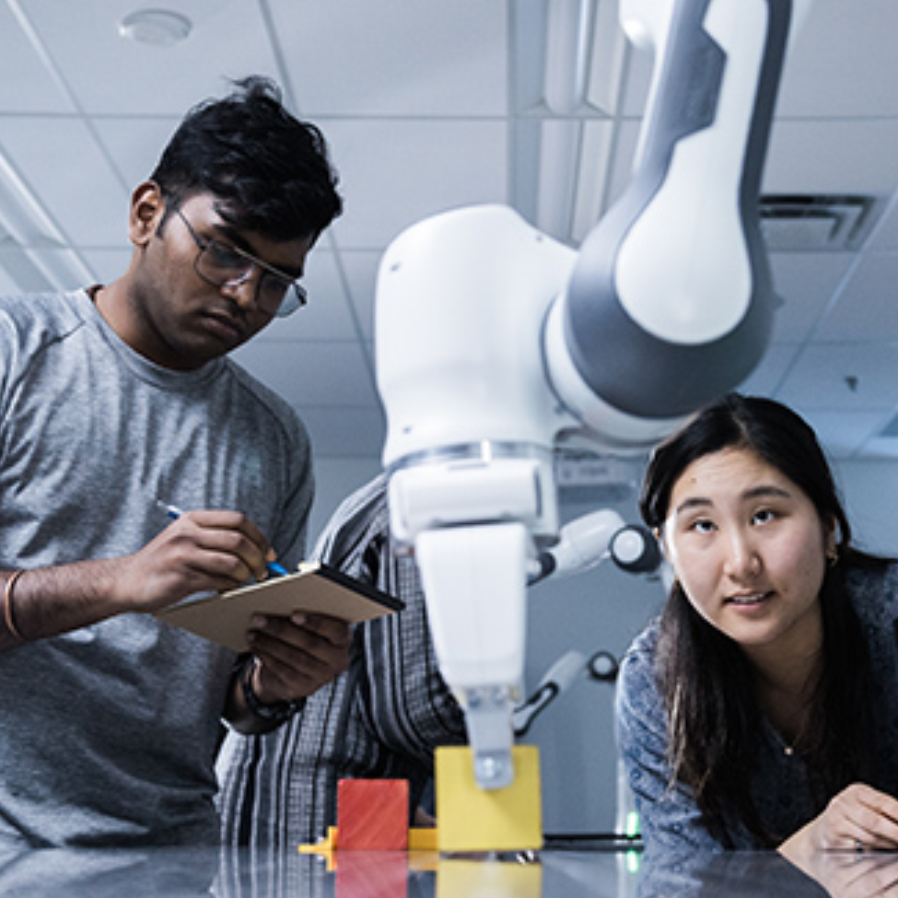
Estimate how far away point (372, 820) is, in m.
1.060
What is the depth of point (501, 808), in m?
1.009
